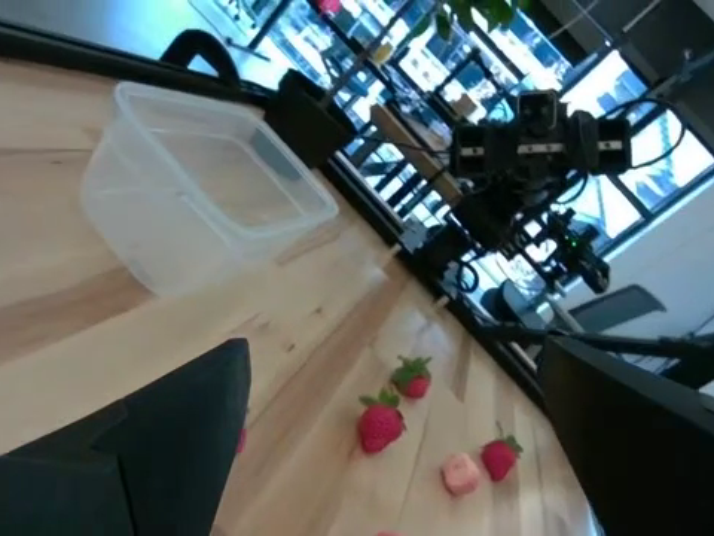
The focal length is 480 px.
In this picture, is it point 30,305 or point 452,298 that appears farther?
point 452,298

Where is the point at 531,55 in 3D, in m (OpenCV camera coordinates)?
(1.516, -1.839, 4.212)

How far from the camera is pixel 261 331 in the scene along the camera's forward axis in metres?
0.361

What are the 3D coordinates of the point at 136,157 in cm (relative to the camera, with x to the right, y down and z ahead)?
(-12.2, -6.1, 26.3)

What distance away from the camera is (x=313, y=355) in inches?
15.36

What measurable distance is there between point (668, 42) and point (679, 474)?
5195 mm

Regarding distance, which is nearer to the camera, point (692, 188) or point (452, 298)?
point (452, 298)

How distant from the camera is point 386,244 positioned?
2.418ft

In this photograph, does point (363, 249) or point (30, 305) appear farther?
point (363, 249)

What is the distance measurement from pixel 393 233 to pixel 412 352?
0.250 meters

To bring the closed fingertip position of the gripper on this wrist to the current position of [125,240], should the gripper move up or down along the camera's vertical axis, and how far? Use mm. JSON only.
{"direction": "up", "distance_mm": 37}

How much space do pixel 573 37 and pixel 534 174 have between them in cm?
449.8

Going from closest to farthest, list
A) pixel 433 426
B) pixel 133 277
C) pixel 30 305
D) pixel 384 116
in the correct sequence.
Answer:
pixel 30 305 < pixel 133 277 < pixel 433 426 < pixel 384 116

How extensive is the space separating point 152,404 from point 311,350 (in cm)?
32.5

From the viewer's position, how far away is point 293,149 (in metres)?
0.595

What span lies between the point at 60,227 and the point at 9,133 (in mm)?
79

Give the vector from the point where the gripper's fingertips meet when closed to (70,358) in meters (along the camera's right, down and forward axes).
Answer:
(-0.148, 0.024, 0.122)

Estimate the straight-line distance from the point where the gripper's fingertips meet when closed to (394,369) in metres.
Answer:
0.380

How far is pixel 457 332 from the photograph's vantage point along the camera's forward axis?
70.0cm

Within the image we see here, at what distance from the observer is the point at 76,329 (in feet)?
0.800

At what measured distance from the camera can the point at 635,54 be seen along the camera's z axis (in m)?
4.216

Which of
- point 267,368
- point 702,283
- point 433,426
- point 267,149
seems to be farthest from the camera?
point 702,283

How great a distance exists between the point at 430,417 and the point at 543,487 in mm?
200

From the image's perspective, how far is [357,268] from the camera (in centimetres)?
58.8

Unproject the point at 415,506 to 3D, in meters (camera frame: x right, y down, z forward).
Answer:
(0.043, 0.177, 0.355)

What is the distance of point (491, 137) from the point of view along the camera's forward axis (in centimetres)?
56.5

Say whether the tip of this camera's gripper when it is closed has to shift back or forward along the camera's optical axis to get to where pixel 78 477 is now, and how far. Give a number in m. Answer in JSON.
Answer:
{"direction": "back", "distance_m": 0.059}
